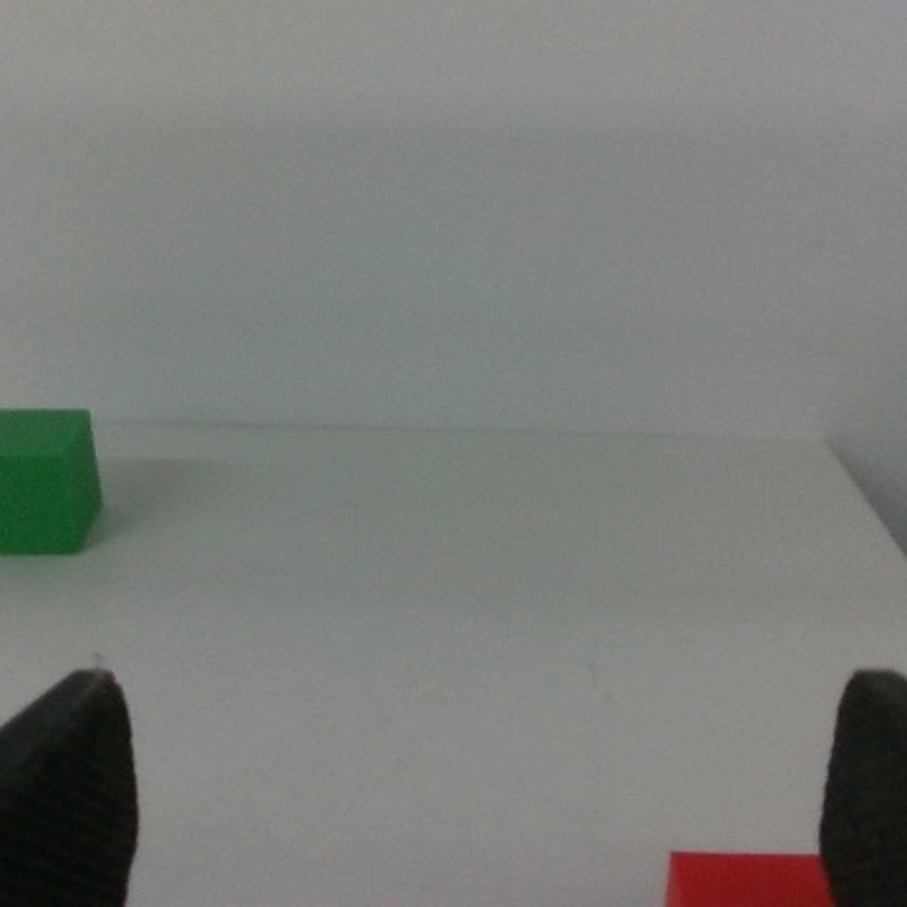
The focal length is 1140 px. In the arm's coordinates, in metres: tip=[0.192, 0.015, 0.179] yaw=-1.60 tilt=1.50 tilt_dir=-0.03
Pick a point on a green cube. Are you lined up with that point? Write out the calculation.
Green cube: at (21, 457)
Going straight down, the gripper lands: below the picture
Offset right in the picture ≈ -0.179 m
Offset up in the picture ≈ 0.360 m
Picture right, in the arm's axes = (cos(yaw), sin(yaw)) = (cos(-1.60), sin(-1.60)) = (-0.029, -1.000)
Picture up, in the arm's axes = (-sin(yaw), cos(yaw)) = (1.000, -0.029)
Move = offset right × picture right + offset up × picture up = -0.179 × (-0.029, -1.000) + 0.360 × (1.000, -0.029) = (0.365, 0.169) m
New position = tip + move = (0.192, 0.015) + (0.365, 0.169) = (0.557, 0.184) m
Length of the move = √(0.365² + 0.169²) = 0.402 m
Lined up (within 0.02 m)? 0.402 ≥ 0.02, so no
